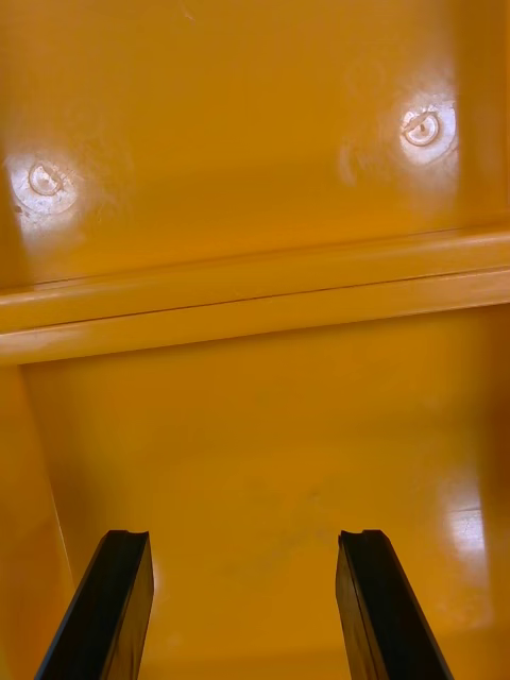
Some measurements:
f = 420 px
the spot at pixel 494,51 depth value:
8.7 inches.
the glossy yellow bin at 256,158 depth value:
9.0 inches.
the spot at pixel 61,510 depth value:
10.3 inches.
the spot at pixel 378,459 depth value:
10.2 inches.
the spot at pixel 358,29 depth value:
8.6 inches.
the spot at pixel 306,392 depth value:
9.9 inches.
